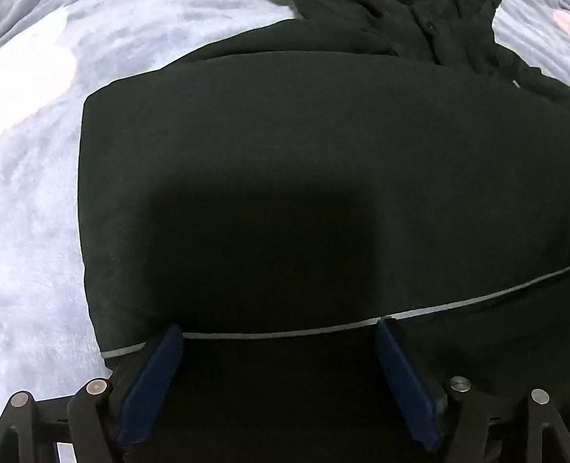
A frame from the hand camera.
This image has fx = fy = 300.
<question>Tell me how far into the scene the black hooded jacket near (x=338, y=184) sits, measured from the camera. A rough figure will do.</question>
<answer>Approx. 12 centimeters</answer>
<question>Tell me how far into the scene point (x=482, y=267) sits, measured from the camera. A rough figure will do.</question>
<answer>Approx. 12 centimeters</answer>
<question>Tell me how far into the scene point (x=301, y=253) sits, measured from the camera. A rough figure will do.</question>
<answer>Approx. 12 centimeters</answer>
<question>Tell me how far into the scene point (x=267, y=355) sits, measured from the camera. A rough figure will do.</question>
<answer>Approx. 11 centimeters</answer>
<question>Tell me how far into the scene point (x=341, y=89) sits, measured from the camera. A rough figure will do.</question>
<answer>Approx. 13 centimeters</answer>
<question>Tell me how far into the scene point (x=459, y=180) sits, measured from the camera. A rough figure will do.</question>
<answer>Approx. 13 centimeters</answer>
